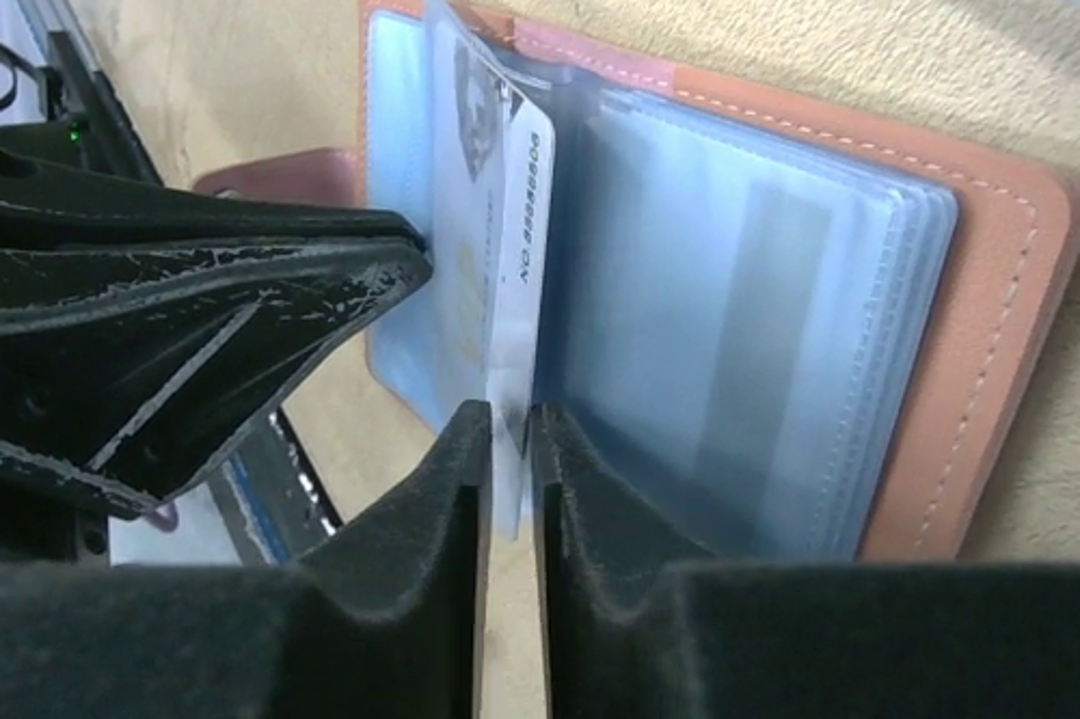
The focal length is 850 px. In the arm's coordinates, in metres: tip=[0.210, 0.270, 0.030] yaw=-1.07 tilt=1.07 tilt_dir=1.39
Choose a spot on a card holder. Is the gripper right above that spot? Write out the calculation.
Card holder: pixel (808, 502)
Going straight down, the gripper lands at: (516, 413)
Gap right in the picture ≈ 0.053 m
Gap up in the picture ≈ 0.004 m
Picture right, in the arm's axes = (cos(yaw), sin(yaw)) = (cos(-1.07), sin(-1.07)) = (0.480, -0.877)
Picture up, in the arm's axes = (-sin(yaw), cos(yaw)) = (0.877, 0.480)
Move = gap right * picture right + gap up * picture up = 0.053 * (0.480, -0.877) + 0.004 * (0.877, 0.480) = (0.029, -0.045) m
New position = tip + move = (0.210, 0.270) + (0.029, -0.045) = (0.239, 0.225) m
Distance to move = sqrt(0.029^2 + (-0.045)^2) = 0.054 m
Lined up (within 0.02 m)? 0.054 >= 0.02, so no
